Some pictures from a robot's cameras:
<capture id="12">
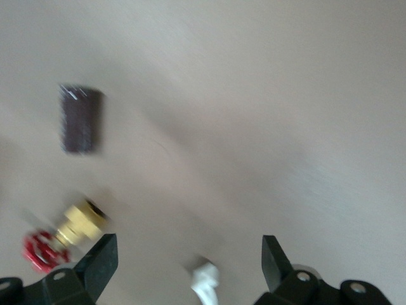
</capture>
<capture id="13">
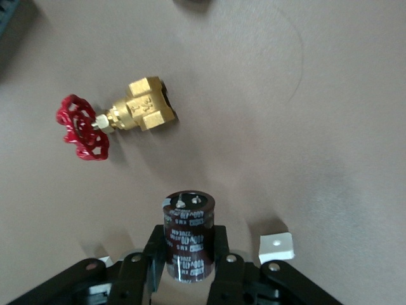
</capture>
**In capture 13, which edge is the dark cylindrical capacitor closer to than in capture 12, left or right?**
right

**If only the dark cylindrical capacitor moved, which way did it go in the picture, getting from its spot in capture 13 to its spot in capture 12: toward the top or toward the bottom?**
toward the top

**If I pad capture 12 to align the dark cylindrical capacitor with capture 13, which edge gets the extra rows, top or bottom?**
top

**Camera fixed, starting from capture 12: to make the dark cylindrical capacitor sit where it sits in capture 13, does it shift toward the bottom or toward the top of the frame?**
toward the bottom

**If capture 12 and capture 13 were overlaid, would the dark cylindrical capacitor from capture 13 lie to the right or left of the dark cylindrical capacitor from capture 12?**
right

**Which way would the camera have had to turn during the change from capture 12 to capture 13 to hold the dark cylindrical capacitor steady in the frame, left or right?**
right

